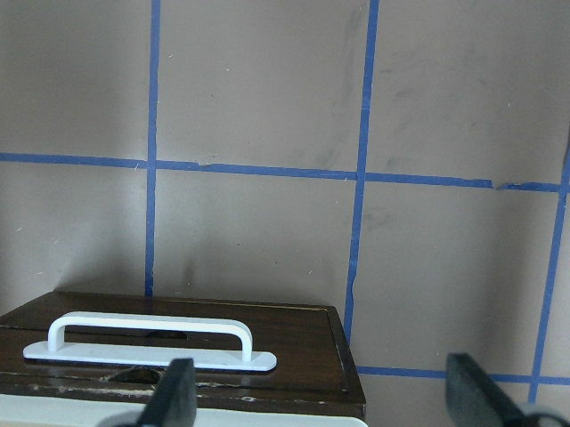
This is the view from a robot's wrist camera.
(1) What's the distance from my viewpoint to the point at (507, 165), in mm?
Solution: 479 mm, roughly.
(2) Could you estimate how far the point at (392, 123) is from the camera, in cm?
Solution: About 47.4 cm.
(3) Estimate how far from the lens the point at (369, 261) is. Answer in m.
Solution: About 0.494 m.
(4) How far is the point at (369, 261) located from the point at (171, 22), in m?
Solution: My estimate is 0.358 m.
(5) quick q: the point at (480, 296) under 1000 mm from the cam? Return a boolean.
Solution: true
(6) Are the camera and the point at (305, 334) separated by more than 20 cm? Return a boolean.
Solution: true
